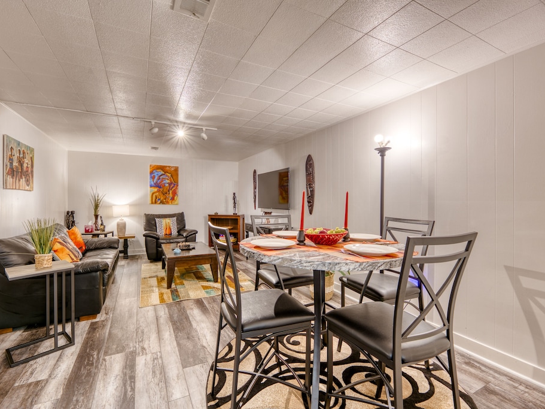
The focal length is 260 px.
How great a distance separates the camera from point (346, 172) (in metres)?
3.40

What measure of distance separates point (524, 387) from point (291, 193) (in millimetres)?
3378

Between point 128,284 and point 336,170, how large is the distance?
11.1 ft

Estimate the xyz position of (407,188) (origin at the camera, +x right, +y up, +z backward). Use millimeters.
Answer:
(1386, 167, -2685)

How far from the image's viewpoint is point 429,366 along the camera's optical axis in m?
1.90

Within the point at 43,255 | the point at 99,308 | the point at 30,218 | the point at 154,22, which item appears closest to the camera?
the point at 154,22

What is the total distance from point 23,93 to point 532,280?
4637 millimetres

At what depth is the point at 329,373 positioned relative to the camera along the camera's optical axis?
1.46 metres

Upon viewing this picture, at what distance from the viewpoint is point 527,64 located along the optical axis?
186 centimetres

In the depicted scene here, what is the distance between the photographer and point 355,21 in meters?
1.56

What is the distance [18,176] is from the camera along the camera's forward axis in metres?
3.02

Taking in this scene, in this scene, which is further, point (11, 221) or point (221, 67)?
point (11, 221)

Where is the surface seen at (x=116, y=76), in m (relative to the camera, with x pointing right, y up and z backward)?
(-1.38, 1.12, -2.21)

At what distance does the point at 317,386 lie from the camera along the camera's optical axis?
4.15 ft

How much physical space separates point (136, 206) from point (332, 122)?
15.8ft

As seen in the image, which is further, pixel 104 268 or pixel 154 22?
pixel 104 268

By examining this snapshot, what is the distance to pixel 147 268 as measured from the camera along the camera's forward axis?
14.7 feet

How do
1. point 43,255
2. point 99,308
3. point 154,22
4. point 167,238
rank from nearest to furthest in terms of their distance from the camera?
point 154,22 → point 43,255 → point 99,308 → point 167,238

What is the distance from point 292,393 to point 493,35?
2.61 meters

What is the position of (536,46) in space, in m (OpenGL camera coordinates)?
(1.80, 1.08, -1.81)

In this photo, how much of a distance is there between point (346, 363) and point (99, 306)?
237 cm

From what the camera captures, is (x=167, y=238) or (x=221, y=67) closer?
(x=221, y=67)

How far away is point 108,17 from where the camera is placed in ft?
4.86
